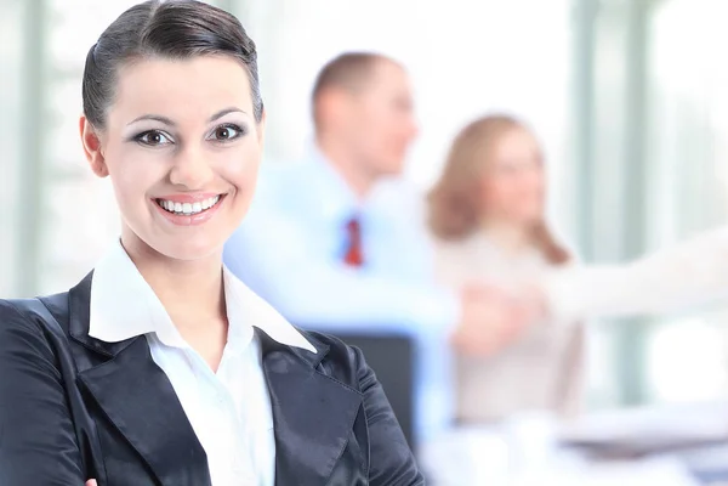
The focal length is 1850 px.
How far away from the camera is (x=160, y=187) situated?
1469 millimetres

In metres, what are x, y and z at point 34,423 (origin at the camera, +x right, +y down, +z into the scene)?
(-0.25, 0.14, 1.40)

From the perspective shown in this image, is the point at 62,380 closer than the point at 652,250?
Yes

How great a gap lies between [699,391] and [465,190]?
1116 millimetres

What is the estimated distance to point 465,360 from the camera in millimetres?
6312

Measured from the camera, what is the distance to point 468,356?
6312 mm

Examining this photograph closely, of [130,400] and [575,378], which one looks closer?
[130,400]

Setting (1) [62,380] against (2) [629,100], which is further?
(2) [629,100]

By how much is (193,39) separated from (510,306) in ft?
16.2

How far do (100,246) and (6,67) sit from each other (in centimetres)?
70

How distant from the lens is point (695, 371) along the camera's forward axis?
6.59 metres

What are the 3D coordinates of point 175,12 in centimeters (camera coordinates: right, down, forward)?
(-15, -19, 149)

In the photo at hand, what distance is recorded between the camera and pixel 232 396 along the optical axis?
155 cm

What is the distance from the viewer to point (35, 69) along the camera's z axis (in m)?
6.48

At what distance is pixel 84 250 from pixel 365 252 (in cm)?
102

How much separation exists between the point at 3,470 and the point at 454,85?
5.10 meters

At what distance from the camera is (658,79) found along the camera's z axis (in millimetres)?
6587

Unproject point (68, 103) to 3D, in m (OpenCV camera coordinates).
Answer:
(-1.04, -0.49, 6.49)

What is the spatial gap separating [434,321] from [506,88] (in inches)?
33.9

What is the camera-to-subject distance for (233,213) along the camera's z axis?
1539 mm

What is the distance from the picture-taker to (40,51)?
21.3ft
